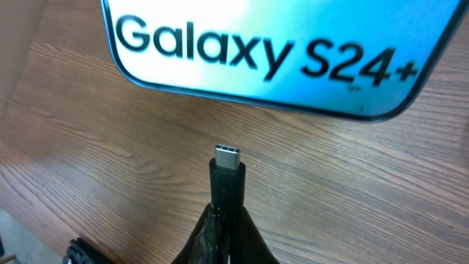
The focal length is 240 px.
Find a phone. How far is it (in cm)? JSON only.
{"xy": [242, 30], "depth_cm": 5.2}
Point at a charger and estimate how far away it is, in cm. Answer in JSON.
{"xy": [228, 157], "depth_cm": 8.2}
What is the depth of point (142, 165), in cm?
45.9
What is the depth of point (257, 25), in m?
0.051
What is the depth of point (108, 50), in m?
0.534
